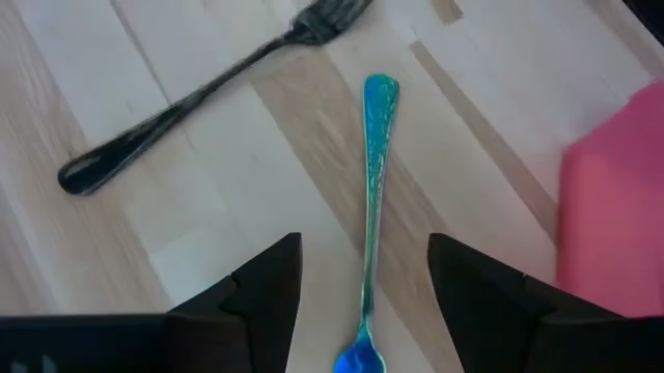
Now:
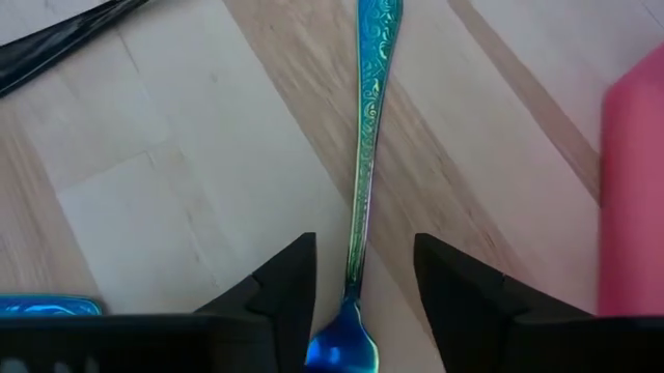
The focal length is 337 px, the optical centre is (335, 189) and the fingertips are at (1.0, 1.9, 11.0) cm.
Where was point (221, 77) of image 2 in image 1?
[261, 157]
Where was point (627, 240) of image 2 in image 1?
[574, 276]
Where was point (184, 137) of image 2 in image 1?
[236, 208]
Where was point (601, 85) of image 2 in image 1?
[560, 145]
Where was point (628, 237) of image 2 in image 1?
[575, 274]
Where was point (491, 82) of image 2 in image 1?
[471, 150]
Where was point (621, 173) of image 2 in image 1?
[572, 221]
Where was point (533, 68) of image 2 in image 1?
[504, 135]
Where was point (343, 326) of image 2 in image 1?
[359, 345]
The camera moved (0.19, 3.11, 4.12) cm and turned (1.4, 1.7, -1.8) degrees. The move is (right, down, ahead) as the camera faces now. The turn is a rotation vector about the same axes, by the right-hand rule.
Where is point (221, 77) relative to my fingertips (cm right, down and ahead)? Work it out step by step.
Match in image 1: (261, 157)
Lens distortion: small
With the camera's turn undone = (261, 157) rotated by (-1.4, -1.7, 1.8) degrees = (252, 163)
Disparity in y = 163 - 77 = 86 px
Pixels from centre = 163 - 189 = -26 px
Depth = (focal length * move down - pixels from centre * move ahead) / disparity = (337 * 3.11 - (-26) * 4.12) / 86 = (1048.07 - (-107.12)) / 86 = 1155.19 / 86 = 13.4 cm
Right of the camera = (x - centre x) * depth / focal length = (221 - 335) * 13.4 / 337 = -4.5 cm
Down from the camera = (y - centre y) * depth / focal length = (77 - 189) * 13.4 / 337 = -4.5 cm
From the fingertips = (right, down, depth) - fingertips = (-4.5, -4.5, 13.4) - (1.0, 1.9, 11.0) = (-5.5, -6.4, 2.4) cm
Between the fingers? no
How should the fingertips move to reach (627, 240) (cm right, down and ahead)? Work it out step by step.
Match in image 1: (574, 276)
Lens distortion: small
With the camera's turn undone = (574, 276) rotated by (-1.4, -1.7, 1.8) degrees = (558, 290)
Disparity in x = 558 - 627 = -69 px
Pixels from centre = 558 - 335 = 223 px
Depth = (focal length * move right - pixels from centre * move ahead) / disparity = (337 * 0.19 - 223 * 4.12) / (-69) = (64.03 - 918.76) / (-69) = -854.73 / (-69) = 12.4 cm
Right of the camera ≈ 10.9 cm
Down from the camera ≈ 1.9 cm
From the fingertips = (right, down, depth) - fingertips = (10.9, 1.9, 12.4) - (1.0, 1.9, 11.0) = (9.9, 0.0, 1.4) cm
Between the fingers? no
